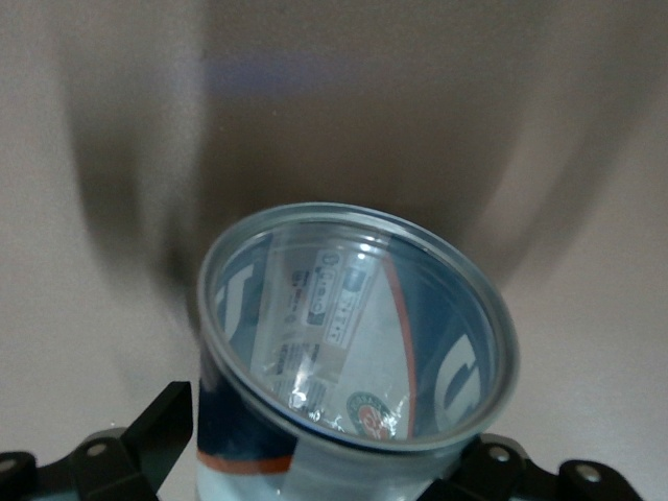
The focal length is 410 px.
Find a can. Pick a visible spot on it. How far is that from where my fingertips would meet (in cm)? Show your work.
Where the fingertips would meet: pixel (311, 407), depth ~ 16.4 cm
Can: pixel (360, 355), depth ~ 15.3 cm
Forward = object depth - fingertip depth = 15.3 - 16.4 = -1.1 cm
Right of the fingertips ~ 1.9 cm
Down from the fingertips ~ -2.4 cm
Straight-line distance = sqrt(forward**2 + right**2 + down**2) = sqrt((-1.1)**2 + 1.9**2 + (-2.4)**2) = 3.3 cm
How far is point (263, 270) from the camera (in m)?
0.14
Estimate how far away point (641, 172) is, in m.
0.13
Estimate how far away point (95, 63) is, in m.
0.10
